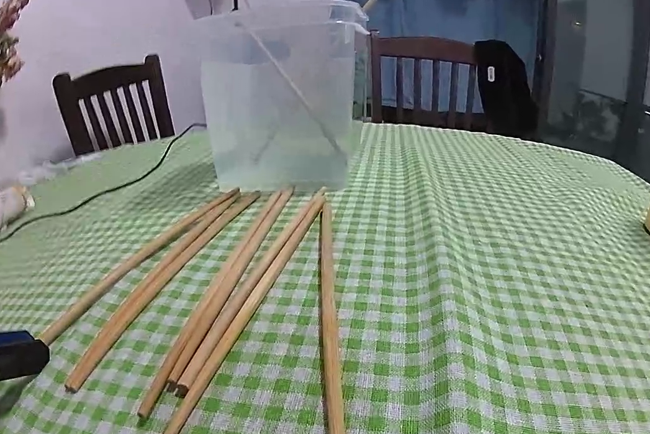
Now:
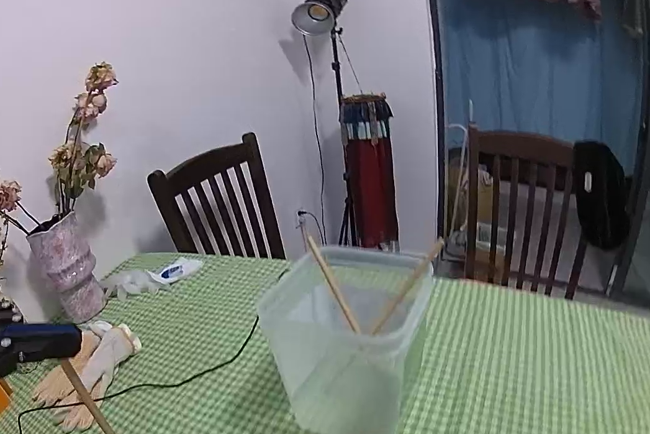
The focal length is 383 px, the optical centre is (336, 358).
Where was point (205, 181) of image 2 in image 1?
[107, 92]
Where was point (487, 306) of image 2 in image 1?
[412, 131]
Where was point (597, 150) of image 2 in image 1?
[498, 47]
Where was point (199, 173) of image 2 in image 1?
[103, 83]
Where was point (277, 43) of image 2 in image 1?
out of view
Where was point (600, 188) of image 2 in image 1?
[503, 78]
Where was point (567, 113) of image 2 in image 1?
hidden
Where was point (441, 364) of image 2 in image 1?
[378, 150]
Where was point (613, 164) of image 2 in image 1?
[515, 59]
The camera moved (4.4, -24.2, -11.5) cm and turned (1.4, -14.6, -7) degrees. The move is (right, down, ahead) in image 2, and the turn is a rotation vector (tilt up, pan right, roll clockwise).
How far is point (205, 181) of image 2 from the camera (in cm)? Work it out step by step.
Match in image 1: (107, 92)
Lens distortion: too large to triangulate
Depth by eye: about 94.7 cm
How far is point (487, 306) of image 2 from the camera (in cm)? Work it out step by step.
Match in image 1: (412, 131)
Lens distortion: too large to triangulate
Depth by eye: about 60.3 cm
